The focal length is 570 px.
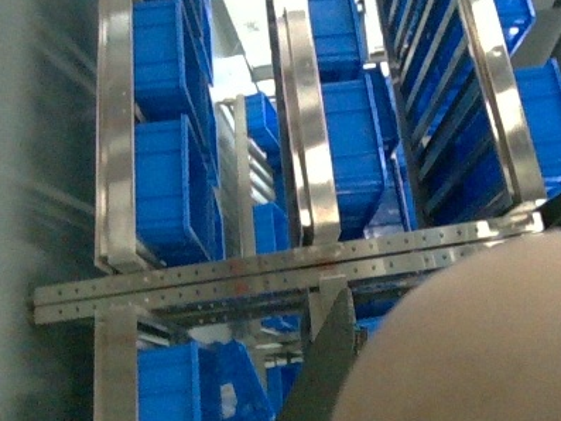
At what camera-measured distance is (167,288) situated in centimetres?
167.5

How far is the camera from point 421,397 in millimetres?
70

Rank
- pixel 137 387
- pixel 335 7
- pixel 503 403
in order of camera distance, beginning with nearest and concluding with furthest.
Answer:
1. pixel 503 403
2. pixel 137 387
3. pixel 335 7

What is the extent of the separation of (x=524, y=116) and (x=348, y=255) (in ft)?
2.121

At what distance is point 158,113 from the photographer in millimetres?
1843

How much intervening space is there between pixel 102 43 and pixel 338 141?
2.610 ft

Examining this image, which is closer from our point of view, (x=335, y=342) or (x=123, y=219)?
(x=335, y=342)

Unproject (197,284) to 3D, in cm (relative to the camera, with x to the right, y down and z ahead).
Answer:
(-23.2, 21.0, 166.8)

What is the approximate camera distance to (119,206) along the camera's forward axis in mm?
1627

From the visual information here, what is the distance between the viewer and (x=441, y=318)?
7.4 cm

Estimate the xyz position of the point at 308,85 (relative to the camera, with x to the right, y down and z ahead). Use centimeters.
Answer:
(8.4, -36.8, 164.6)

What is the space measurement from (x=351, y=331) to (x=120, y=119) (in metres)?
1.700

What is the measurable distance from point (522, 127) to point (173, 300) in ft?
3.565

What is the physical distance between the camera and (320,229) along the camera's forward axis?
152.4 cm

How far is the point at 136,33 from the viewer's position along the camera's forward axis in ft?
6.001

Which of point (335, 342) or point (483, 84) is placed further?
point (483, 84)

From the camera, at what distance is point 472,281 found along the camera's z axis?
0.075 meters

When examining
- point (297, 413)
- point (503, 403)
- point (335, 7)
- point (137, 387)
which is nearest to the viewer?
point (503, 403)

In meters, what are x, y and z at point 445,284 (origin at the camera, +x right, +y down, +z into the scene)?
(0.023, 0.010, 0.078)

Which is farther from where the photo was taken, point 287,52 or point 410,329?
point 287,52

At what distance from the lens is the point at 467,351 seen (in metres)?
0.069

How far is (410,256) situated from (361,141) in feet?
1.159
